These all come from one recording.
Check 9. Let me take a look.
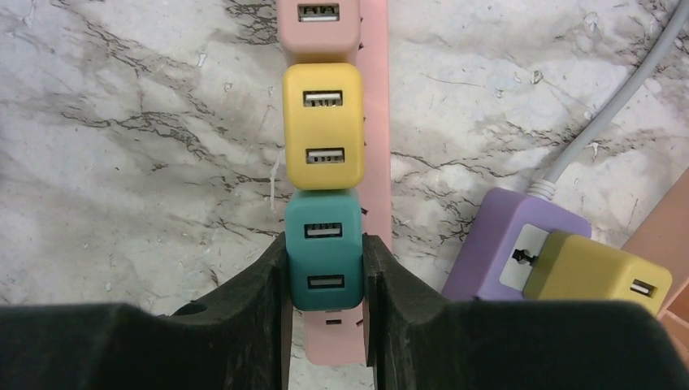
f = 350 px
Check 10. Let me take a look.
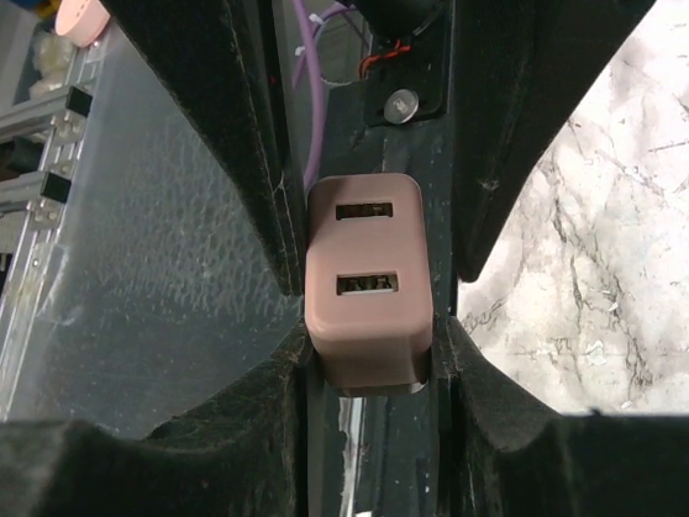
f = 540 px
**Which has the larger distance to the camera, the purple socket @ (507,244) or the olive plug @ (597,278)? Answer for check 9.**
The purple socket

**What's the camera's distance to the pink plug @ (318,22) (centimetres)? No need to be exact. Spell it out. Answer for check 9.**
Eleven centimetres

